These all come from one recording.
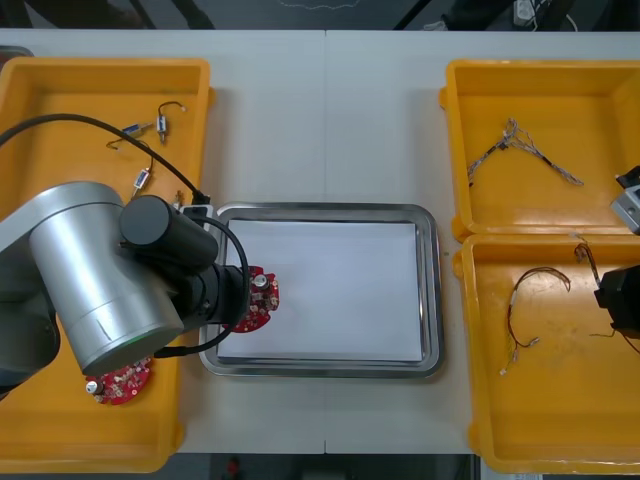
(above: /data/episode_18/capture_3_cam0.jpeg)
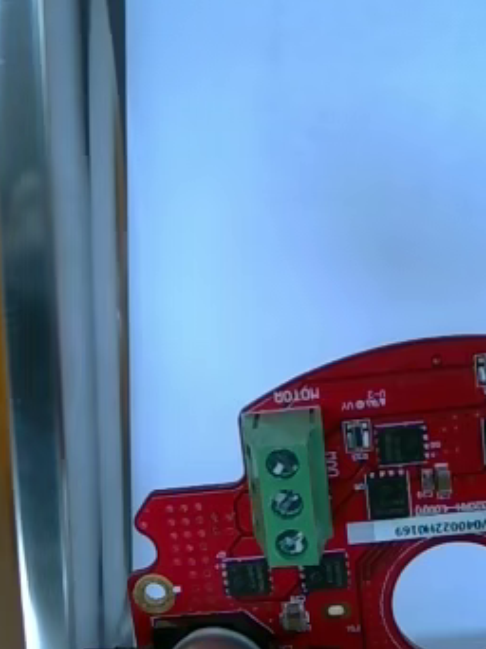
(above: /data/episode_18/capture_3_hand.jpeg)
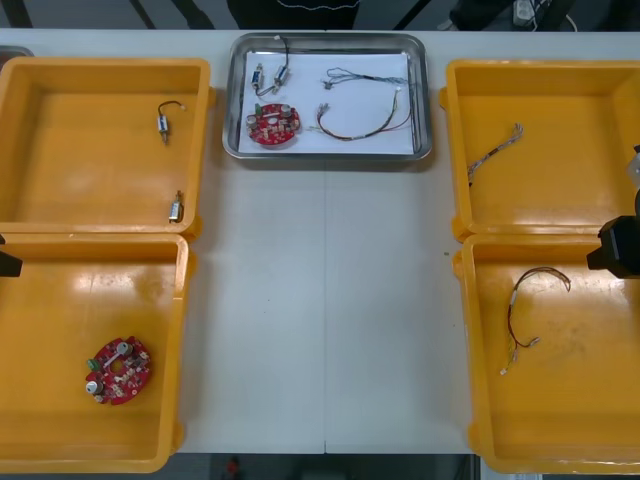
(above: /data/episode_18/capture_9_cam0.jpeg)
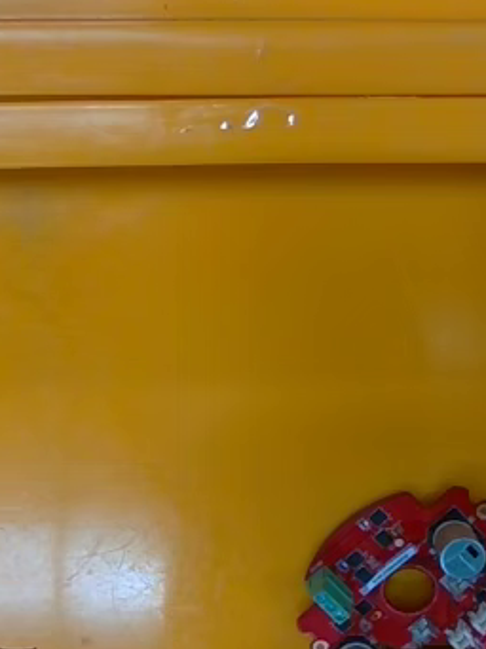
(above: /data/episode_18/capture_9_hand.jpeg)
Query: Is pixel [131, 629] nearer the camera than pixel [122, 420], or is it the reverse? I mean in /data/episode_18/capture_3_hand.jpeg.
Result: pixel [131, 629]
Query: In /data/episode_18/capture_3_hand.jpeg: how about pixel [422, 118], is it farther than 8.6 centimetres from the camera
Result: yep
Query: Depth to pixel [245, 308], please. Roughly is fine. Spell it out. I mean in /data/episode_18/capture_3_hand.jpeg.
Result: seventeen centimetres
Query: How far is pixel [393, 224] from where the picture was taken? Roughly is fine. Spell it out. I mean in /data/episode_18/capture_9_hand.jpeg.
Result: twenty-five centimetres
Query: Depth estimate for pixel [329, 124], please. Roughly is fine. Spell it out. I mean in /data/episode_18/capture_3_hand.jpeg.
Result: sixteen centimetres
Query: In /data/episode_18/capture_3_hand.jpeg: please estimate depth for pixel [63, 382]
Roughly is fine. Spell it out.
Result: fifteen centimetres
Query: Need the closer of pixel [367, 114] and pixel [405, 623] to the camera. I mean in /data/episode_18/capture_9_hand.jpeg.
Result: pixel [367, 114]
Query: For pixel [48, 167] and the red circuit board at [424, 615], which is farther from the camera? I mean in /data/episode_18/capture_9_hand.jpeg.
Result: the red circuit board at [424, 615]
